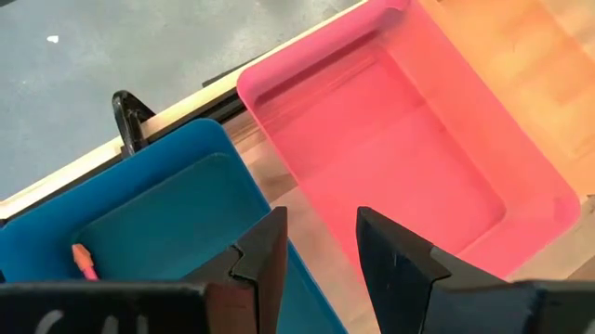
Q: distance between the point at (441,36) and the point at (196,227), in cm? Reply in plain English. The distance from the point at (441,36) to the point at (196,227) is 28.8 centimetres.
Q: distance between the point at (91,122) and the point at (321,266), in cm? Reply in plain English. The distance from the point at (91,122) to the point at (321,266) is 130.0 centimetres.
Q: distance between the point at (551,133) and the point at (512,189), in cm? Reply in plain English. The distance from the point at (551,133) to the point at (512,189) is 9.2 centimetres.
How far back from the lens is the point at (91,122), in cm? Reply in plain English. The point at (91,122) is at a depth of 121.2 centimetres.
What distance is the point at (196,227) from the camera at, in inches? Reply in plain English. The distance from the camera to the point at (196,227) is 11.4 inches.
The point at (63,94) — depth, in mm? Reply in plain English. The estimated depth of the point at (63,94) from the camera is 1235 millimetres.
